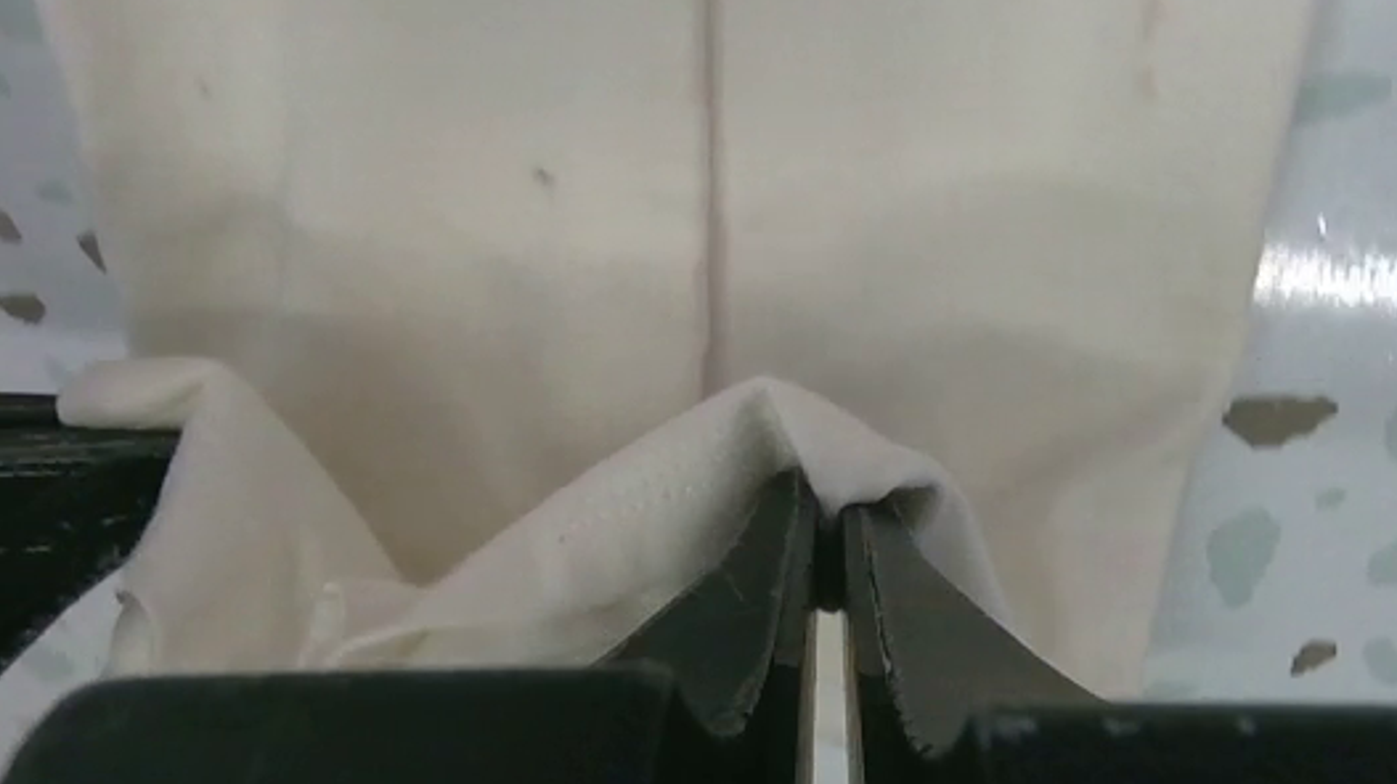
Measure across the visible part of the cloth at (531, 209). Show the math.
Physical size ≈ 22.6 cm
Edges: (99, 209), (1260, 209)
Apparent size = 1260 − 99 = 1161 px
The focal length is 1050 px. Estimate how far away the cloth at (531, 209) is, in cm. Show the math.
Depth = focal length × physical size / apparent size = 1050 × 22.6 / 1161 = 20.4 cm
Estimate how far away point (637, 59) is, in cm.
18.4
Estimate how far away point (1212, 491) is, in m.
0.20
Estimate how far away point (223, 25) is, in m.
0.20
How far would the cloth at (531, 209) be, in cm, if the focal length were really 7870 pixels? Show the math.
Depth = focal length × physical size / apparent size = 7870 × 22.6 / 1161 = 153.2 cm
